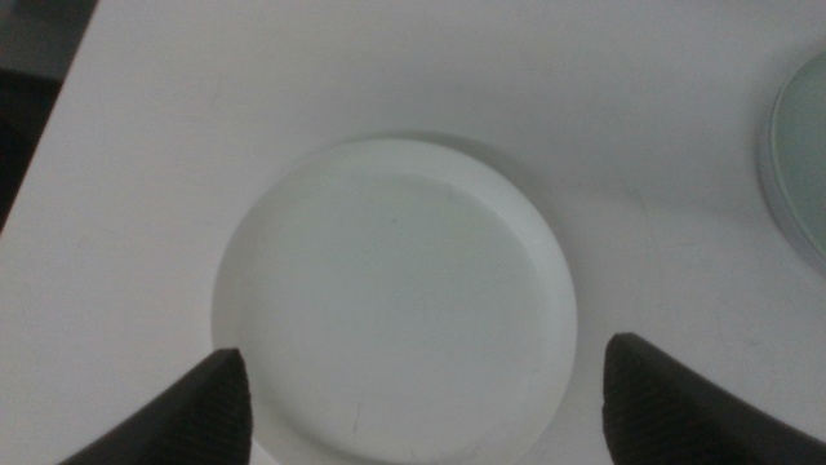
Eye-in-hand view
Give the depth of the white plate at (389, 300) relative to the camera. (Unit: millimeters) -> About 308 millimetres
